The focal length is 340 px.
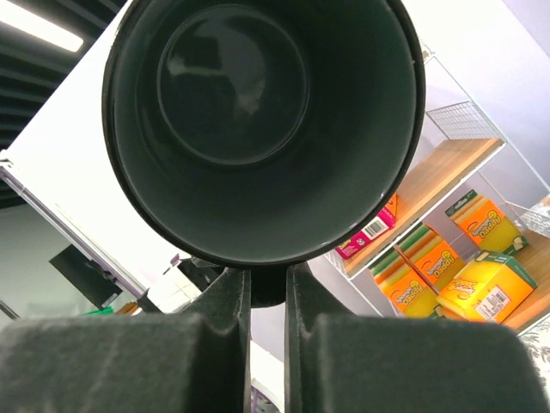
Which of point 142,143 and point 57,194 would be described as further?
point 57,194

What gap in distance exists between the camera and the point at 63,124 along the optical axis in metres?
0.81

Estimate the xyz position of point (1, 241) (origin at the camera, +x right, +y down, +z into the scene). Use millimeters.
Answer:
(-2417, 273, 2944)

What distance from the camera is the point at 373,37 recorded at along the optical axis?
0.10 metres

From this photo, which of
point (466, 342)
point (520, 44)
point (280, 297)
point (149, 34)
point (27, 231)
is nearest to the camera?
point (466, 342)

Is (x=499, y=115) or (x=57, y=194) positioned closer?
(x=499, y=115)

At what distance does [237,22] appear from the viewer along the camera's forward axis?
12.7 cm

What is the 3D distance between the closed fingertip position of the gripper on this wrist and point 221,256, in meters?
0.05

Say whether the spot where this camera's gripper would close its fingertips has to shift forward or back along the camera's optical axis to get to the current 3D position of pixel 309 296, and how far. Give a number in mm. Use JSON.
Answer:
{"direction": "back", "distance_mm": 59}

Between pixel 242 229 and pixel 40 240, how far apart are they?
369.1cm

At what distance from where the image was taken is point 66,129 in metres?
0.81

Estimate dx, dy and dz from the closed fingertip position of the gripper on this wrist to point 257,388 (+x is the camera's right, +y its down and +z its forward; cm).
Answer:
(-2.7, 26.1, 38.0)

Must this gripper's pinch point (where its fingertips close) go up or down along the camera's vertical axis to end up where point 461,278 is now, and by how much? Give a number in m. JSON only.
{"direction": "down", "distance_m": 0.098}

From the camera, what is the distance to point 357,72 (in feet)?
0.38

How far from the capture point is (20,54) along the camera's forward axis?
6.586 feet

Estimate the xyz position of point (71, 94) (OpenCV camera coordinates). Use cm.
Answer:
(-48.4, -27.6, 79.5)

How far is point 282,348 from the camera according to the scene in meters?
0.88

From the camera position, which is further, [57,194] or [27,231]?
[27,231]

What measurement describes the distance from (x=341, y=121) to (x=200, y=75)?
5.8 centimetres

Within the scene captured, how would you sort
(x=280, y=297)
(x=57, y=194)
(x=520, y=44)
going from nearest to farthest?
1. (x=280, y=297)
2. (x=520, y=44)
3. (x=57, y=194)

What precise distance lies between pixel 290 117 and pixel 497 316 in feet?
1.83

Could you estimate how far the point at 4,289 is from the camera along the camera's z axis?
8.894 feet

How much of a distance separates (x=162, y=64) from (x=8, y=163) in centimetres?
92.1

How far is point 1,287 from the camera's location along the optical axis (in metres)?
2.71

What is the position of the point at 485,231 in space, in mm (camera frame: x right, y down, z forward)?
(393, 39, 625)

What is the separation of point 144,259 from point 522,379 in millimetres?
895

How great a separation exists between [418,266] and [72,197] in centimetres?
81.0
